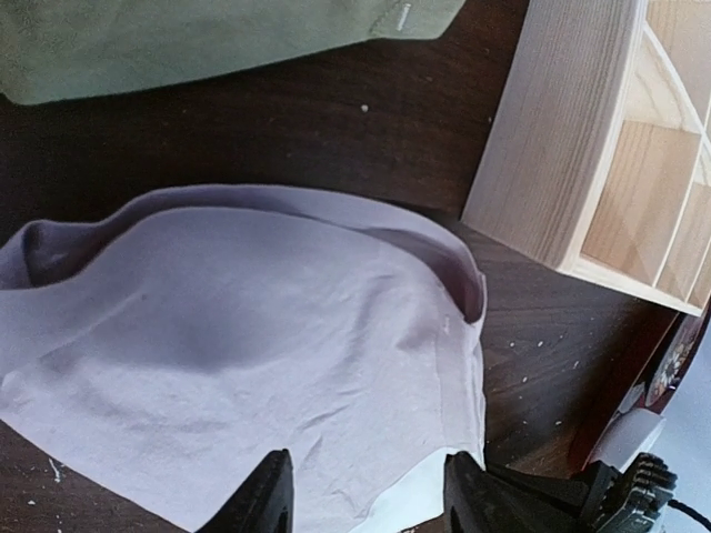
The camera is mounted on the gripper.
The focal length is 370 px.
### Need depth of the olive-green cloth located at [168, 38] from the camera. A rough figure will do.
71 mm

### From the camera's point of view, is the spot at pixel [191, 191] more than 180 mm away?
no

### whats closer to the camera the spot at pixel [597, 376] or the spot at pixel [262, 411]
the spot at pixel [262, 411]

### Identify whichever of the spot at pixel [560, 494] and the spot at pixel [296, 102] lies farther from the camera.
the spot at pixel [560, 494]

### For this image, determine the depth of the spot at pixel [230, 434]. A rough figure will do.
120 mm

